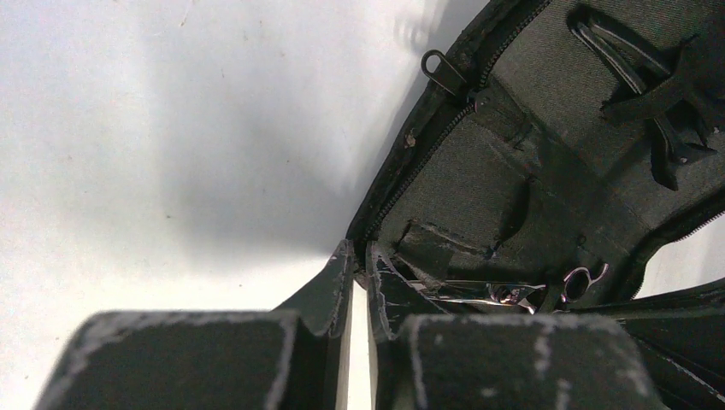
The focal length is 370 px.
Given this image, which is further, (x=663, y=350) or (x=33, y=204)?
(x=663, y=350)

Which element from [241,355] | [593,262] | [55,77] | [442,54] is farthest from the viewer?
[593,262]

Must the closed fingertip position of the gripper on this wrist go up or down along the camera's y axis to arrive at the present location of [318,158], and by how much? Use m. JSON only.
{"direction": "up", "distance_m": 0.036}

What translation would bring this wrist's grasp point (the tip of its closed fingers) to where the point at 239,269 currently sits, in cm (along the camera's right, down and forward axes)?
(-4.3, 0.4, -1.8)

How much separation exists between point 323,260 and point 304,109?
0.058 metres

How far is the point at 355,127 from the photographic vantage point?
0.461 feet

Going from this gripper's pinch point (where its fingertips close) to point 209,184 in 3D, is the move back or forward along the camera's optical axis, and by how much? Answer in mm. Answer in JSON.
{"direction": "back", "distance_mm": 29}

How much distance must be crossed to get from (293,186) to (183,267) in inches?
1.81

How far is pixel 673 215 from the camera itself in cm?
23.1

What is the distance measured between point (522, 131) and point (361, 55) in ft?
0.276

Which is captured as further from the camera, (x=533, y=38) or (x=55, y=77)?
(x=533, y=38)

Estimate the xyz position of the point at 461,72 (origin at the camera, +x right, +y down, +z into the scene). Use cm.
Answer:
(3.9, -5.4, 14.8)

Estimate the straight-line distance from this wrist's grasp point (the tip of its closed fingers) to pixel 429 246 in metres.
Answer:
0.034

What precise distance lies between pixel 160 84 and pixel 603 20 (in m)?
0.181

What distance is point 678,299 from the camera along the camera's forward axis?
187 millimetres

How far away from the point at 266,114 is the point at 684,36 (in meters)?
0.196

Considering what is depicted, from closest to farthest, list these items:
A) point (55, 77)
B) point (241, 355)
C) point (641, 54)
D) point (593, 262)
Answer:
point (241, 355) < point (55, 77) < point (641, 54) < point (593, 262)

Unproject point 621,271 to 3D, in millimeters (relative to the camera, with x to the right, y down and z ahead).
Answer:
(163, 42, 232)

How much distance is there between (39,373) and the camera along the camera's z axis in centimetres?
11.0

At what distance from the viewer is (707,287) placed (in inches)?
7.41

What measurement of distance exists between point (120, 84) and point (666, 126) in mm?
244

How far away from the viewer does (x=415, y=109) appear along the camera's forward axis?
5.80 inches

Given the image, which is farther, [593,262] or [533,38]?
[593,262]

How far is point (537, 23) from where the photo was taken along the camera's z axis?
6.04 inches

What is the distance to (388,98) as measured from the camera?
0.473 feet

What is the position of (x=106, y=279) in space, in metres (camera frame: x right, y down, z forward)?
(-0.080, 0.023, 0.113)

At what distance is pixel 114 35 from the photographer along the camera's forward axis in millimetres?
101
